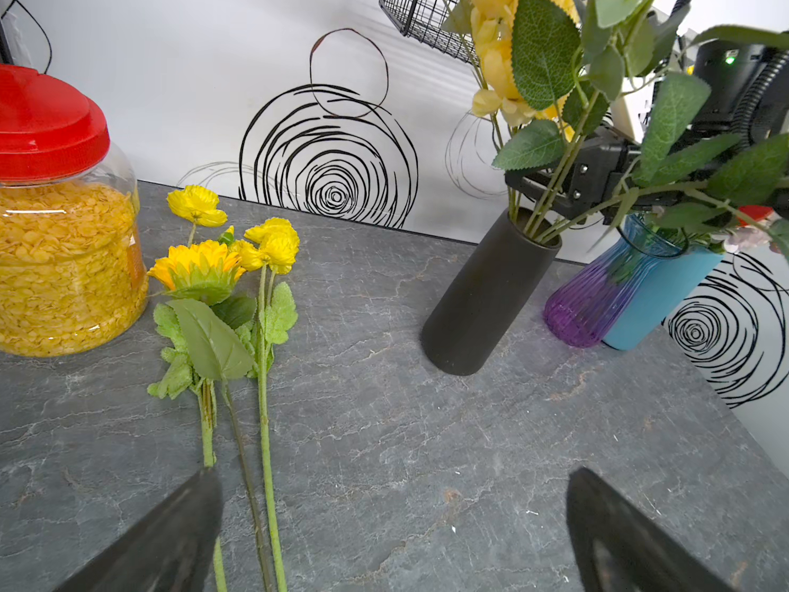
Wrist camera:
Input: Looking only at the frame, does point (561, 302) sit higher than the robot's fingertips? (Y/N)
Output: Y
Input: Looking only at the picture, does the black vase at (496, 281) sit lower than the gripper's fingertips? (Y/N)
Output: N
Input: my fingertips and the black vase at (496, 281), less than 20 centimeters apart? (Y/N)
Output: N
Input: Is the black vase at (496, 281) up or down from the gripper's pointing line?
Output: down
